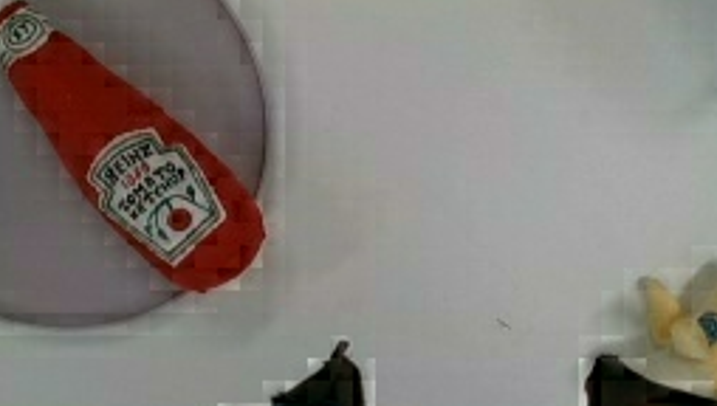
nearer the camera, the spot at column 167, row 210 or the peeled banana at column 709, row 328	The spot at column 167, row 210
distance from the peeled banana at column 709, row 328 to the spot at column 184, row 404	31.8 cm
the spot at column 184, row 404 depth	50.9 cm
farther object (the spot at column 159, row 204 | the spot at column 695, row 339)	The spot at column 695, row 339
